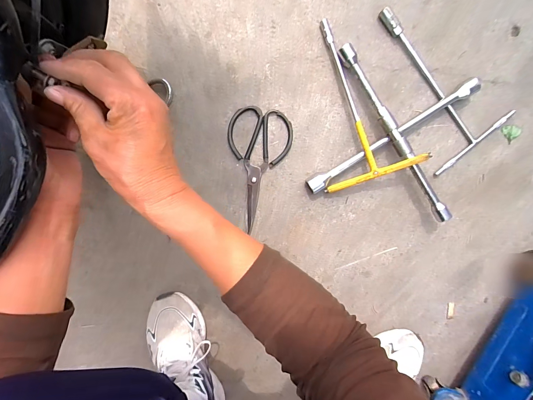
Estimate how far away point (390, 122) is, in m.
0.462
